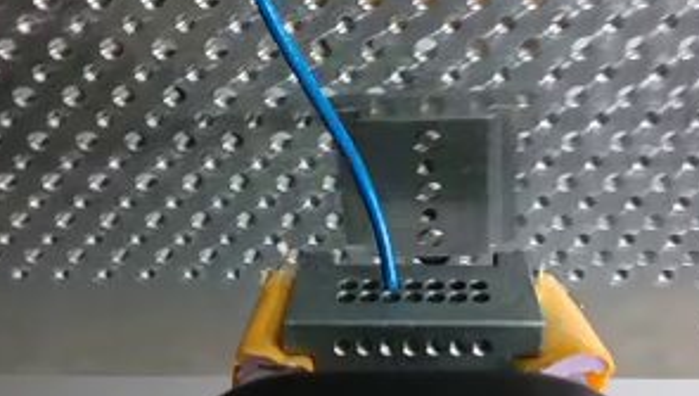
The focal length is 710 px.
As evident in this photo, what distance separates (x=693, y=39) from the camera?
0.859 feet

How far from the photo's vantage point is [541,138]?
0.947ft

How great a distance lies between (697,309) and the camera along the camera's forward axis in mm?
331

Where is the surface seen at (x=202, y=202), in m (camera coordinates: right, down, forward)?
(-0.064, 0.002, 0.320)

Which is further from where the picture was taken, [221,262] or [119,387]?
[119,387]

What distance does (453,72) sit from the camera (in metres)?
0.276

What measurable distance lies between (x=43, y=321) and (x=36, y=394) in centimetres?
7.7

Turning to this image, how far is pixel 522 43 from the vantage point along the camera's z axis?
0.268 metres

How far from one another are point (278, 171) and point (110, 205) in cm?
7.8

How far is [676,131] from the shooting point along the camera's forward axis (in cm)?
28.2

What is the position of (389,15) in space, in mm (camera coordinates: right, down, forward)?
(15, -68, 266)

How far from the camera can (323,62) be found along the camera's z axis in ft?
0.915

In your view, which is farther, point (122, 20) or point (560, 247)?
point (560, 247)

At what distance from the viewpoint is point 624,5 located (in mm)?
257

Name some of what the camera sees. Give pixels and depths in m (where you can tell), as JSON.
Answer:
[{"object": "blue cable", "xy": [290, 48]}, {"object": "grey connector", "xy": [413, 304], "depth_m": 0.114}, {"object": "grey fixture block", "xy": [456, 164]}]

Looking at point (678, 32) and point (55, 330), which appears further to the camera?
point (55, 330)

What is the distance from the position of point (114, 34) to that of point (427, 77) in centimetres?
12.0

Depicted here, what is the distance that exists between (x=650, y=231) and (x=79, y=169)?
0.250 metres
